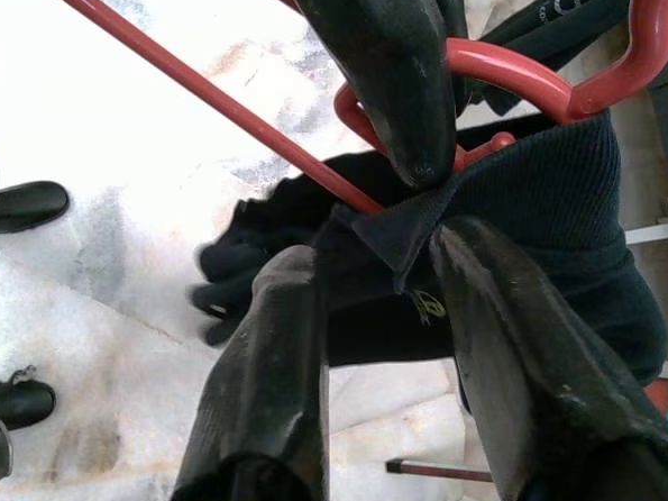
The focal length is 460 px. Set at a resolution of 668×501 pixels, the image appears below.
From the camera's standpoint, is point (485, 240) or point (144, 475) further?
point (144, 475)

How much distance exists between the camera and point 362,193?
14.9 cm

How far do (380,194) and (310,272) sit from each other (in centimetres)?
7.2

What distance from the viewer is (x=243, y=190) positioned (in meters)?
0.848

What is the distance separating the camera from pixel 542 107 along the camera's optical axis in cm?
10.4

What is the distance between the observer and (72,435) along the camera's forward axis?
0.690 meters

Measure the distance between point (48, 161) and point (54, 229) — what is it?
112mm

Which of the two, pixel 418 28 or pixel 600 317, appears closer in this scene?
pixel 418 28

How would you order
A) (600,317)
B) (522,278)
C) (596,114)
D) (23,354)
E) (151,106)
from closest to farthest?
(522,278), (596,114), (600,317), (23,354), (151,106)

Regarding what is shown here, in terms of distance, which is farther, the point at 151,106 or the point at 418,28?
the point at 151,106

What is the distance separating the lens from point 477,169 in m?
0.108

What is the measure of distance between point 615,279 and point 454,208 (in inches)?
1.97

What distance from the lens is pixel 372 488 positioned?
89.4 cm

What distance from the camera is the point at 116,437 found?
2.344 feet

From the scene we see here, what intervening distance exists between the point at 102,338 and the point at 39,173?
0.281 m

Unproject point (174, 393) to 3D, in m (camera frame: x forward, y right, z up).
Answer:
(0.755, -0.266, -0.239)

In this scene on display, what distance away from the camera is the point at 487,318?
71mm

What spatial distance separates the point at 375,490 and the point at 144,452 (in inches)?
17.64

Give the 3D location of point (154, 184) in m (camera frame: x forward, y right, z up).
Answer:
(0.786, -0.311, 0.113)

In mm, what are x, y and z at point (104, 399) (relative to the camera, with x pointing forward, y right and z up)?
(713, -362, -235)

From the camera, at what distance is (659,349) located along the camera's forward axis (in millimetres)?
135

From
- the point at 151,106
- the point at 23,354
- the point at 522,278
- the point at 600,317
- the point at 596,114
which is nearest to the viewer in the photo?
the point at 522,278

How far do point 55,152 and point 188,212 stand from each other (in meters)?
0.226
